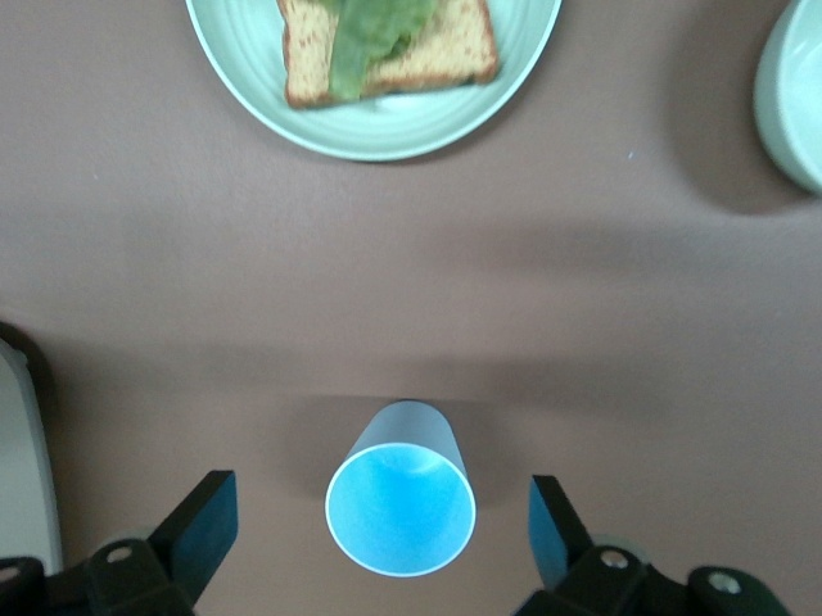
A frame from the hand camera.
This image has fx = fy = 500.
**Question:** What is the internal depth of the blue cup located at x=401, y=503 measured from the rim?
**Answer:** 79 mm

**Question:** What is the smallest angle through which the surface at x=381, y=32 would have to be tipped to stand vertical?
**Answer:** 77 degrees

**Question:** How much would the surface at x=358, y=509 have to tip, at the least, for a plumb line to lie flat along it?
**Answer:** 4 degrees

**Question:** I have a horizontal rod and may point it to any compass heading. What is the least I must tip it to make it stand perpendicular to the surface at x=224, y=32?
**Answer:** 59 degrees

